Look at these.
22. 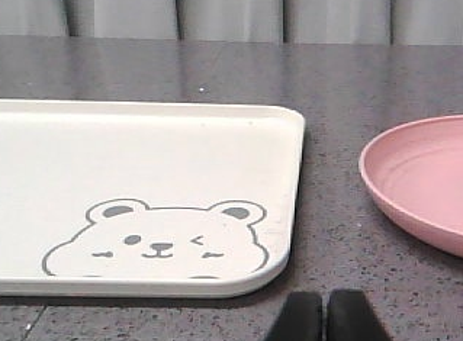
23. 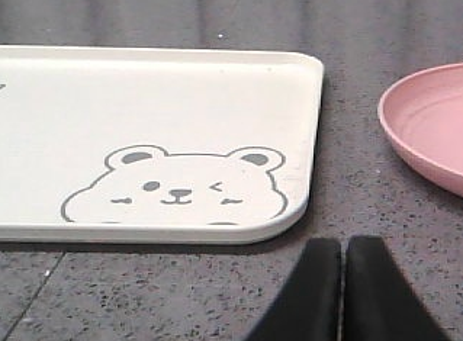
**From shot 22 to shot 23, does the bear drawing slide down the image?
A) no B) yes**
A) no

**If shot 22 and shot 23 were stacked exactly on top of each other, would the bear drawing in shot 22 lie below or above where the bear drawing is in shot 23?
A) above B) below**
B) below

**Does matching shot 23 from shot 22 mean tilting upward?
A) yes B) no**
B) no

